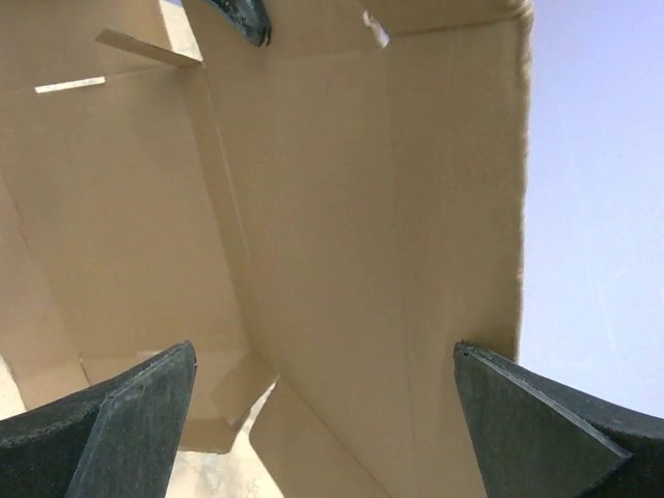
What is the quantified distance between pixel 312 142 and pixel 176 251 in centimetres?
23.2

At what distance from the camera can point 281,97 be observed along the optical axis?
0.217 metres

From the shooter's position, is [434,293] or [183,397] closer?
[183,397]

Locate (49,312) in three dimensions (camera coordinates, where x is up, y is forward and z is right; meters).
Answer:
(-0.057, 0.399, -0.254)

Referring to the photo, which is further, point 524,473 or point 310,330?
point 310,330

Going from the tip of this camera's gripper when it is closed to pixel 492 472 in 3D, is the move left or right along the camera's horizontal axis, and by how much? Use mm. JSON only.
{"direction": "right", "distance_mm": 42}

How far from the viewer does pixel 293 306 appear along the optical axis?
11.94 inches

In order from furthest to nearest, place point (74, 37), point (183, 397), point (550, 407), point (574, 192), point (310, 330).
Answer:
1. point (574, 192)
2. point (74, 37)
3. point (310, 330)
4. point (183, 397)
5. point (550, 407)

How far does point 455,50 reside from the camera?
0.399ft

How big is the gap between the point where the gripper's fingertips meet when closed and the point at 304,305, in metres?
0.138

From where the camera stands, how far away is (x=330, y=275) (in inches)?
9.36

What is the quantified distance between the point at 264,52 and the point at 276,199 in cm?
8.2

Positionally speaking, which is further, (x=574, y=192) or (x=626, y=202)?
(x=574, y=192)

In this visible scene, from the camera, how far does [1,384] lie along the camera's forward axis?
1.387ft

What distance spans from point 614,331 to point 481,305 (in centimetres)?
47.5

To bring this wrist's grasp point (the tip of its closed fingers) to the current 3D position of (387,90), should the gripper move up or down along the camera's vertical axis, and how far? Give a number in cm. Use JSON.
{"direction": "up", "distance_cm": 8.1}

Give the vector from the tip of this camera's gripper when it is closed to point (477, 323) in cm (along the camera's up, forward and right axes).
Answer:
(0.4, 0.0, 5.0)

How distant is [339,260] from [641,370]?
0.444 meters

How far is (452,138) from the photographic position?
13.3 centimetres

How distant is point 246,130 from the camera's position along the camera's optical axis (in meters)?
0.270

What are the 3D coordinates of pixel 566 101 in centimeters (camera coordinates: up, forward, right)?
(20.8, 63.4, 33.1)

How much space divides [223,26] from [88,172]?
0.191m

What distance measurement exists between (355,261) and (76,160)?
272 millimetres

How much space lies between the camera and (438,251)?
0.155 m

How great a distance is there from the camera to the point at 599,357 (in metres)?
0.529

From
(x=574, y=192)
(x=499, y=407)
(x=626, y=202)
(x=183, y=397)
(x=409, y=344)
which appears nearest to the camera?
(x=499, y=407)

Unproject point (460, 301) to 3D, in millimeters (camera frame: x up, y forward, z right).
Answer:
(-18, 153, 43)
